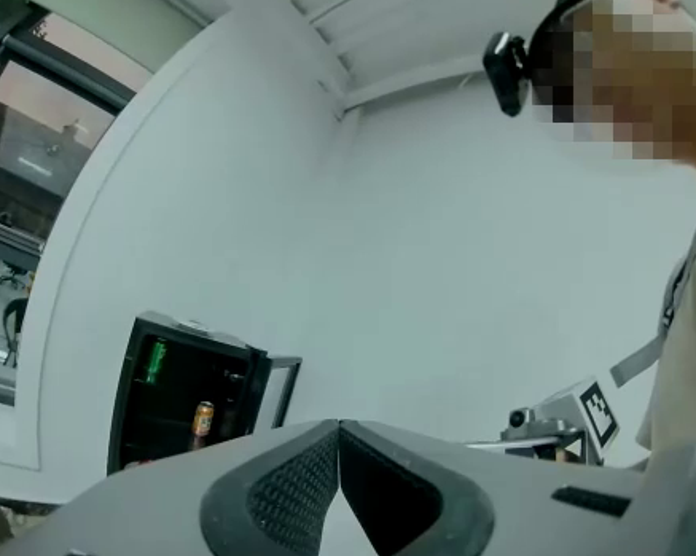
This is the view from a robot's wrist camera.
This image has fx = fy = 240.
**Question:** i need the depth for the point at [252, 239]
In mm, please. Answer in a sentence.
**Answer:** In camera coordinates, the point at [252, 239] has a depth of 1088 mm.

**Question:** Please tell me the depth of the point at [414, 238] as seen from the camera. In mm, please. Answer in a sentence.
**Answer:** The point at [414, 238] appears at a camera distance of 948 mm.

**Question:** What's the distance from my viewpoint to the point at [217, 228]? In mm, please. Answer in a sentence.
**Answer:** The distance from the camera to the point at [217, 228] comes out to 944 mm.

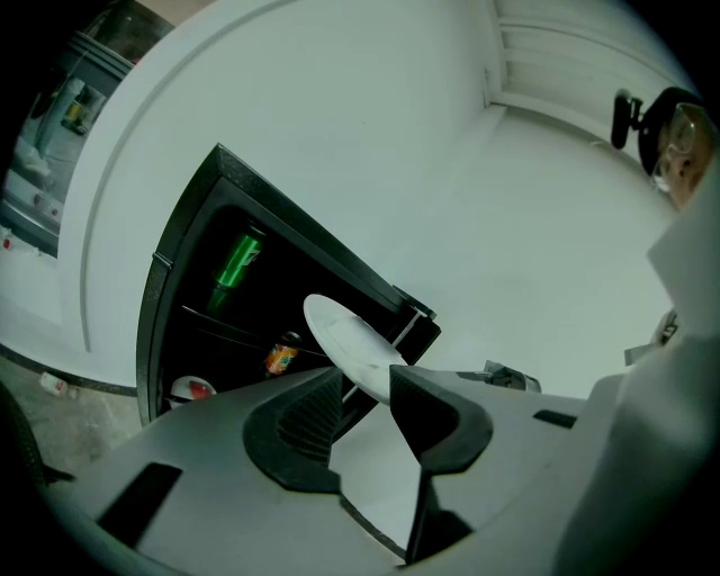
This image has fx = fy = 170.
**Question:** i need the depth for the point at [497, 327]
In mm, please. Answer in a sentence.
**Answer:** In camera coordinates, the point at [497, 327] has a depth of 498 mm.

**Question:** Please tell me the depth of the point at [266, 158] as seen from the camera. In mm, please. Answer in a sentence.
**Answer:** The point at [266, 158] appears at a camera distance of 326 mm.

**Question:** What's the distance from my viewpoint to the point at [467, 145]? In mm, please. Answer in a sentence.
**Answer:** The distance from the camera to the point at [467, 145] comes out to 730 mm.

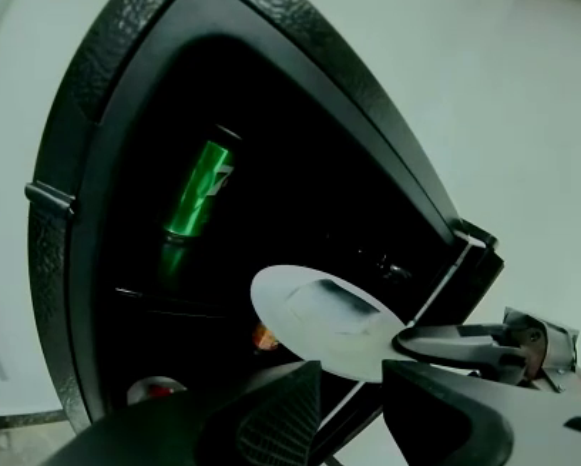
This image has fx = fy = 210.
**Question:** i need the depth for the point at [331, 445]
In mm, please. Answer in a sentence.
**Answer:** In camera coordinates, the point at [331, 445] has a depth of 307 mm.

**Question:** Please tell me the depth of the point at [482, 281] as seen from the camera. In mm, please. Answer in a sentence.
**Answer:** The point at [482, 281] appears at a camera distance of 204 mm.

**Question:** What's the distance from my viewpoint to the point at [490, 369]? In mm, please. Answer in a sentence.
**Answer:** The distance from the camera to the point at [490, 369] comes out to 94 mm.

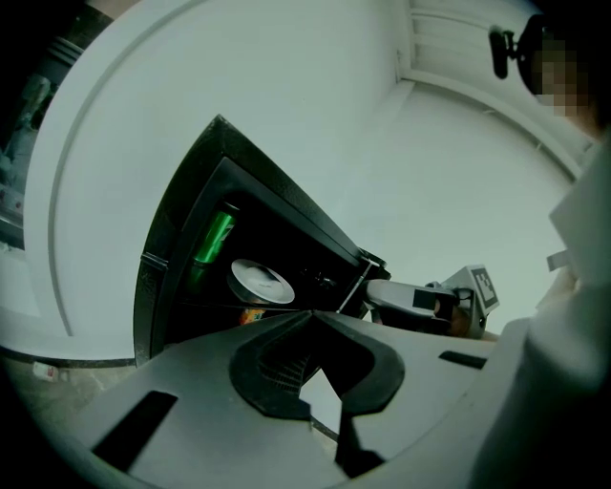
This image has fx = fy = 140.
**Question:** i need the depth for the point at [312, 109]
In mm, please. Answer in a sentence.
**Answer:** In camera coordinates, the point at [312, 109] has a depth of 447 mm.

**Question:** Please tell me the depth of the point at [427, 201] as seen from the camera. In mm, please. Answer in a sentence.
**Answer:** The point at [427, 201] appears at a camera distance of 578 mm.

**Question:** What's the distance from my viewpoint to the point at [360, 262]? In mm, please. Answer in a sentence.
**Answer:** The distance from the camera to the point at [360, 262] comes out to 306 mm.

